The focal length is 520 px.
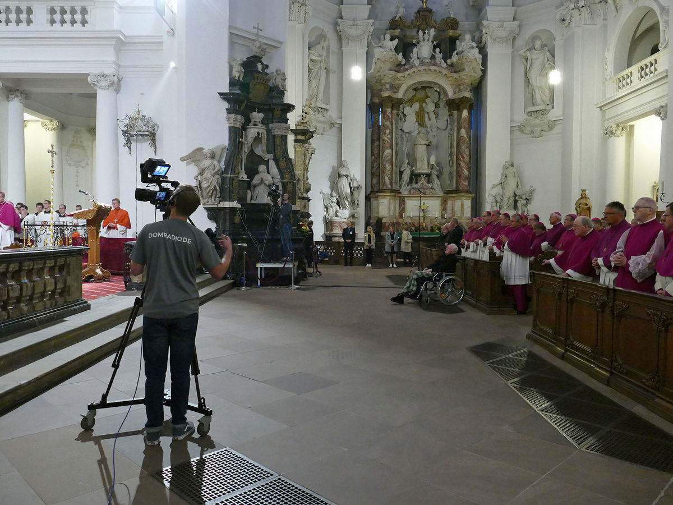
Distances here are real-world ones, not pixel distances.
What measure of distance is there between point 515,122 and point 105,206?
18.5m

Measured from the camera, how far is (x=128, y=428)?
3824 mm

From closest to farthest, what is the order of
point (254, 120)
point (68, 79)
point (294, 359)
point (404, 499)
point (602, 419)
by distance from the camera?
point (404, 499) → point (602, 419) → point (294, 359) → point (254, 120) → point (68, 79)

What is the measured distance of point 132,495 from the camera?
2875 millimetres

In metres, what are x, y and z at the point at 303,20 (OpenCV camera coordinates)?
(-1.31, -9.09, 20.28)

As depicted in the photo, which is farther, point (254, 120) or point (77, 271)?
point (254, 120)

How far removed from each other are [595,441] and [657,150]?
19.0 m

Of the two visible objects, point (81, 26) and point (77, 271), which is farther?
point (81, 26)

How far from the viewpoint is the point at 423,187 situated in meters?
23.9

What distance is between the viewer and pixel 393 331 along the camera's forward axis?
757cm

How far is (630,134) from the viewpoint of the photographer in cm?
1958

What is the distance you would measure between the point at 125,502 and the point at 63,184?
2081 cm

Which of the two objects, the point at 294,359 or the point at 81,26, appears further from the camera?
the point at 81,26

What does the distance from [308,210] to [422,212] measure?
5.82 meters

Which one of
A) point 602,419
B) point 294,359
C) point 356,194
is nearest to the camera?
point 602,419

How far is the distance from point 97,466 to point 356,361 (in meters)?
3.19

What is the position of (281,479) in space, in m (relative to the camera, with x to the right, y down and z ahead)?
(-0.33, 1.36, 3.10)

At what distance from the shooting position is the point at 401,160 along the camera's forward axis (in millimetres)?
24562

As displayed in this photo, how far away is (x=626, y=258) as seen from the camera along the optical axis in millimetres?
5320

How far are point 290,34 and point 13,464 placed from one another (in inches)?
773

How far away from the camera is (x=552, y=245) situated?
995cm

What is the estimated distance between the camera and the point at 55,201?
20062 millimetres

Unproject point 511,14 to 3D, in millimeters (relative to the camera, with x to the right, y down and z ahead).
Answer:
(7635, -10348, 22531)
